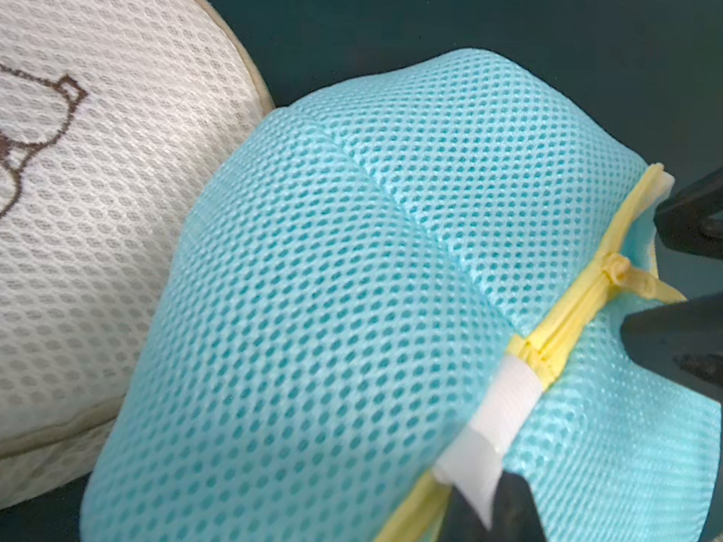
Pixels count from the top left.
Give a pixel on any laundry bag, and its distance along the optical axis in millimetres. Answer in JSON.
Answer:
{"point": [363, 288], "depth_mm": 110}
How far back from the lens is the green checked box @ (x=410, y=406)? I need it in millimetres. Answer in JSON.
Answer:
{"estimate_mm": null}
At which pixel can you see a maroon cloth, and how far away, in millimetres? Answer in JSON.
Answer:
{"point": null, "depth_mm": null}
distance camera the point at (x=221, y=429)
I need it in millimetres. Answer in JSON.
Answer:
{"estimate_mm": 109}
